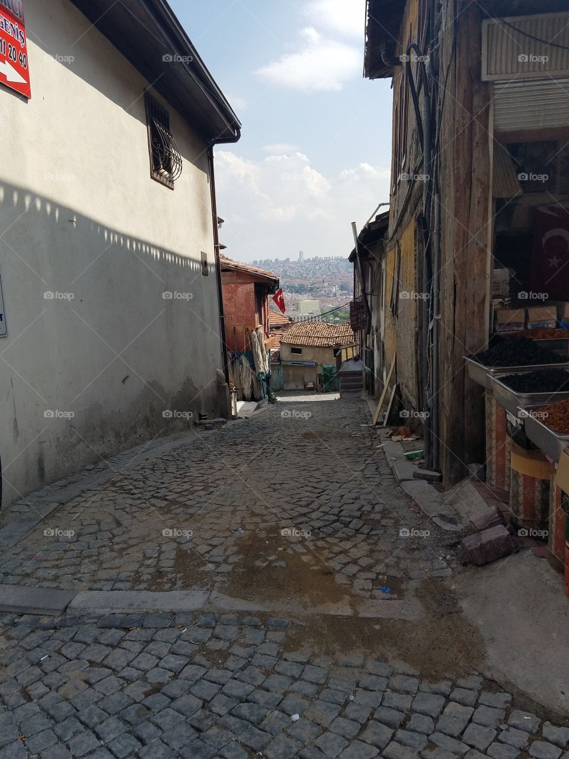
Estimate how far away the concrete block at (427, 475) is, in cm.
564.5
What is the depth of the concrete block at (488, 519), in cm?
401.2
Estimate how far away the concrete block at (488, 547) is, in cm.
364.6
